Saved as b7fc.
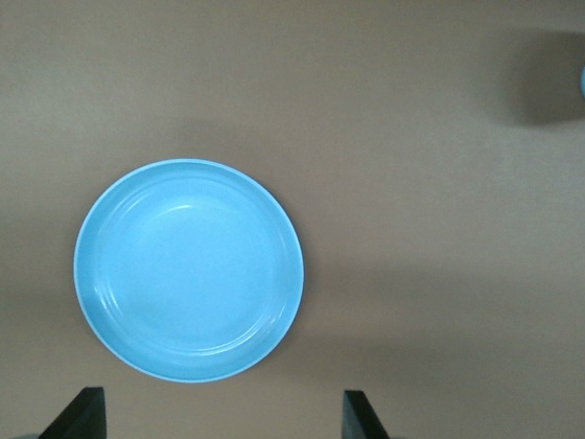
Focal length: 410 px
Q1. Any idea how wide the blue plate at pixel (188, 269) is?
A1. 0.200 m

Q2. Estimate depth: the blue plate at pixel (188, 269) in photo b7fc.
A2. 0.366 m

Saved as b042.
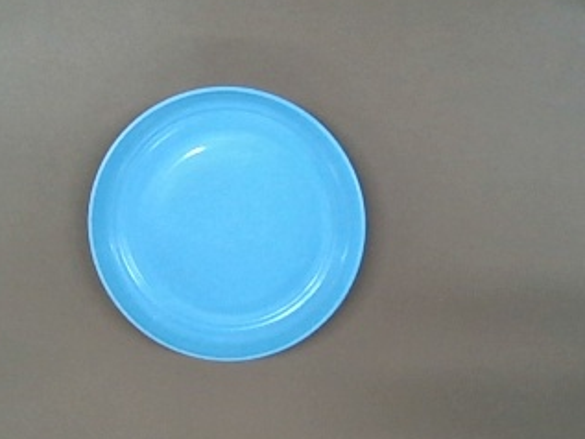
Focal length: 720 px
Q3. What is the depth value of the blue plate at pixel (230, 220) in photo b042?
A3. 0.528 m

